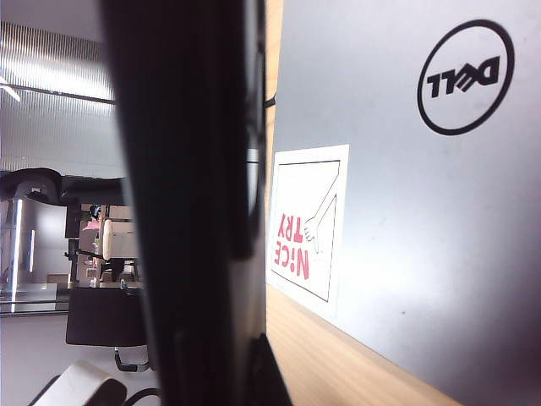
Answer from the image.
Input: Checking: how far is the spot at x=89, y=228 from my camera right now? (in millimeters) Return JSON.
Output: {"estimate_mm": 4572}
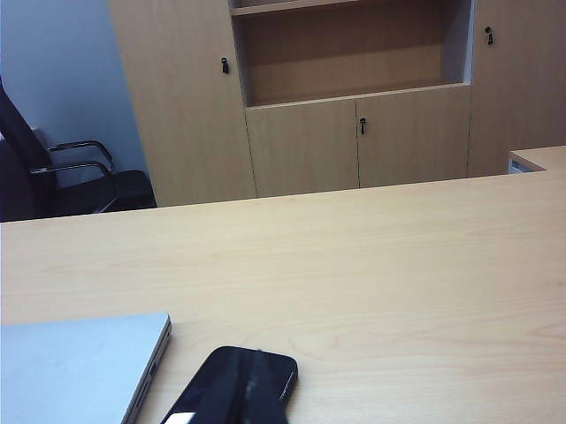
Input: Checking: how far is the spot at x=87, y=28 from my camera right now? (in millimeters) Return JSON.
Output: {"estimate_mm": 2164}
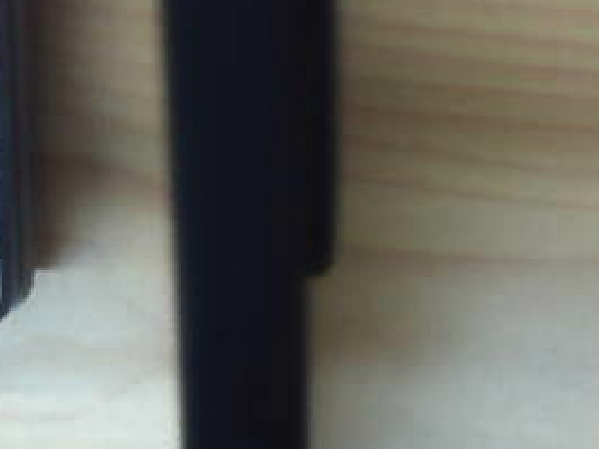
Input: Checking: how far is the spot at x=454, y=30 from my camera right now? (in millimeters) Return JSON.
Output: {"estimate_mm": 155}
